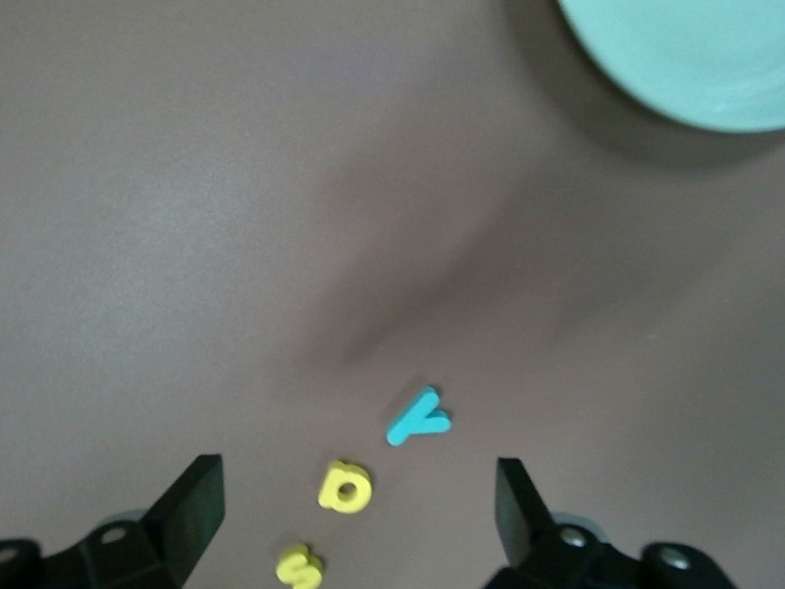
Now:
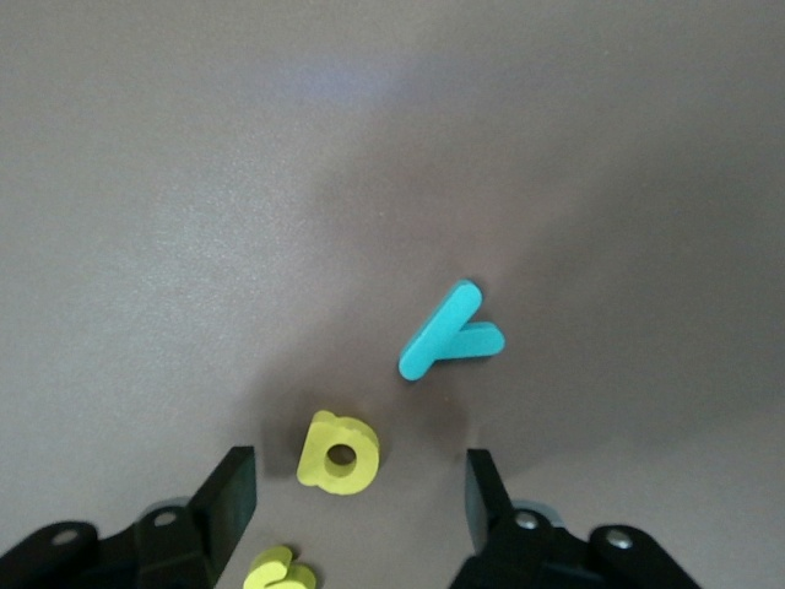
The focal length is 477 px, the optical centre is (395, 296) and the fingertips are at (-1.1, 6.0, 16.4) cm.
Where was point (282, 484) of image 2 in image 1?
[306, 505]
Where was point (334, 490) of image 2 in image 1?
[341, 510]
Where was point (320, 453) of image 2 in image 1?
[335, 487]
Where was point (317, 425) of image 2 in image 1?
[334, 470]
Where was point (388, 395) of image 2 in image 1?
[378, 453]
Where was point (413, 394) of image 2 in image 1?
[395, 454]
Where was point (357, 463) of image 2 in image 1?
[358, 494]
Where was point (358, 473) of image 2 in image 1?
[358, 500]
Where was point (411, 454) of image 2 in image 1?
[391, 489]
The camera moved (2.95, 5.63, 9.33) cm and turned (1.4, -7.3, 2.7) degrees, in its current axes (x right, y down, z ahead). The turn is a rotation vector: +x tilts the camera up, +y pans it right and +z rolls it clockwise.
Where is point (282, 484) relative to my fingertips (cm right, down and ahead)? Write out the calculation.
In image 1: (306, 505)
Lens distortion: small
With the camera's turn undone = (306, 505) rotated by (-1.4, 7.3, -2.7) degrees = (377, 519)
Shift in x = 377 - 282 = 95 px
Pixels from centre = 377 - 395 = -18 px
Depth = (focal length * move right - pixels from centre * move ahead) / shift = (477 * 2.95 - (-18) * 9.33) / 95 = (1407.15 - (-167.94)) / 95 = 1575.09 / 95 = 16.6 cm
Right of the camera = (x - centre x) * depth / focal length = (282 - 395) * 16.6 / 477 = -3.9 cm
Down from the camera = (y - centre y) * depth / focal length = (484 - 296) * 16.6 / 477 = 6.5 cm
From the fingertips = (right, down, depth) - fingertips = (-3.9, 6.5, 16.6) - (-1.1, 6.0, 16.4) = (-2.8, 0.5, 0.2) cm
If I closed now, would that point be between the fingertips? maybe
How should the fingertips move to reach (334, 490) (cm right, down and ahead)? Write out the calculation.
In image 1: (341, 510)
Lens distortion: small
With the camera's turn undone = (341, 510) rotated by (-1.4, 7.3, -2.7) degrees = (412, 524)
Shift in x = 412 - 334 = 78 px
Pixels from centre = 412 - 395 = 17 px
Depth = (focal length * move right - pixels from centre * move ahead) / shift = (477 * 2.95 - 17 * 9.33) / 78 = (1407.15 - 158.61) / 78 = 1248.54 / 78 = 16.0 cm
Right of the camera = (x - centre x) * depth / focal length = (334 - 395) * 16.0 / 477 = -2.0 cm
Down from the camera = (y - centre y) * depth / focal length = (490 - 296) * 16.0 / 477 = 6.5 cm
From the fingertips = (right, down, depth) - fingertips = (-2.0, 6.5, 16.0) - (-1.1, 6.0, 16.4) = (-0.9, 0.5, -0.4) cm
If I closed now, would that point be between the fingertips? yes
